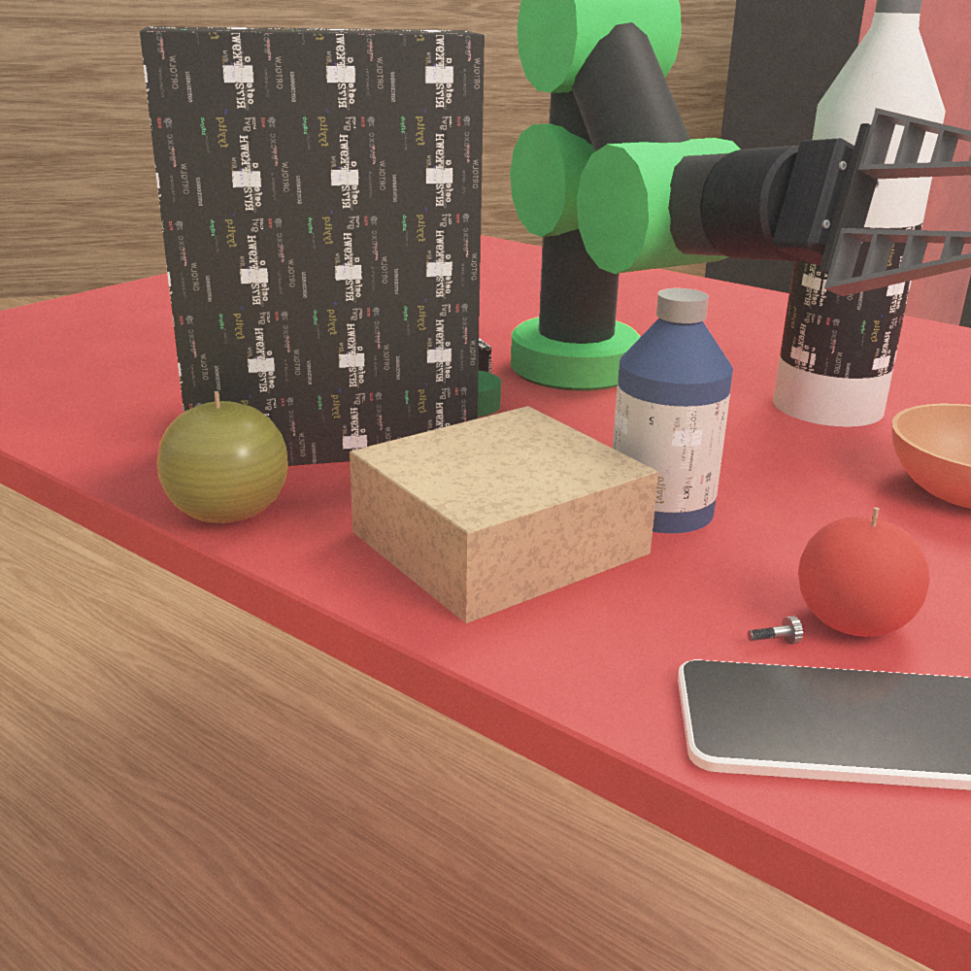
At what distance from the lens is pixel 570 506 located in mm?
567

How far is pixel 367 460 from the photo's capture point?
0.605m

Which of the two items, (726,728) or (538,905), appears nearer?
(726,728)

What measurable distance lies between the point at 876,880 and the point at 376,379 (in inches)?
17.63

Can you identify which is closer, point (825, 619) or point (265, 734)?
point (825, 619)

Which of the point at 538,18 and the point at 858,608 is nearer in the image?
the point at 858,608

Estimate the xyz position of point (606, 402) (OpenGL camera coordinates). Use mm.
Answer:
(99, 68, -851)

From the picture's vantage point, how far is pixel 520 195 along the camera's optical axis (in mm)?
855

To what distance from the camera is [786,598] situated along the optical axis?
1.912 feet

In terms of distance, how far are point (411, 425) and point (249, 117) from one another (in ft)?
0.751

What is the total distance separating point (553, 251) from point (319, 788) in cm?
82.2

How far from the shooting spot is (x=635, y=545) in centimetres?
61.3

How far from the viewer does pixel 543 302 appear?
88.3 cm

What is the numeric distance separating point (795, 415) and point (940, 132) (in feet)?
0.995

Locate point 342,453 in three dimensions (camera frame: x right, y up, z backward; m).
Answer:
(-0.101, 0.022, -0.732)

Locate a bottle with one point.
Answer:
(676, 409)

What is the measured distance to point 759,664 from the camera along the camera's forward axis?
51.1 cm

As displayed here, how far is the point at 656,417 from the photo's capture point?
0.618m
